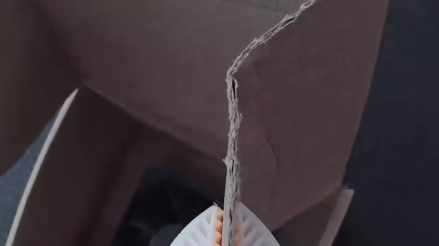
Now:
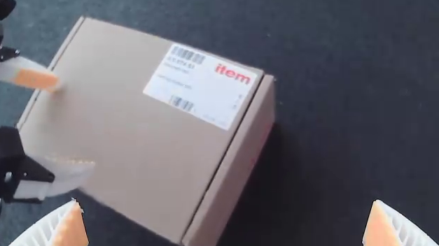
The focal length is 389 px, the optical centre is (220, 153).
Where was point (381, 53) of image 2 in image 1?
out of view
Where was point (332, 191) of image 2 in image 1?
out of view
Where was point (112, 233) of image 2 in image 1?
out of view
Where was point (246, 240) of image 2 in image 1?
out of view
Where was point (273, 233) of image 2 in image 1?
out of view
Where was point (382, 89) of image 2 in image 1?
out of view
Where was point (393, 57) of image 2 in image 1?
out of view
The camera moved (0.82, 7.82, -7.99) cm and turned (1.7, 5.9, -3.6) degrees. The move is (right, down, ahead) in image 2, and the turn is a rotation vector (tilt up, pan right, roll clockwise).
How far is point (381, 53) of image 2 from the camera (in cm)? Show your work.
Match in image 1: out of view, so can't triangulate
Estimated depth ≈ 34.5 cm
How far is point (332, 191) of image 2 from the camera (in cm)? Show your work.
Match in image 1: out of view, so can't triangulate
Estimated depth ≈ 31.4 cm
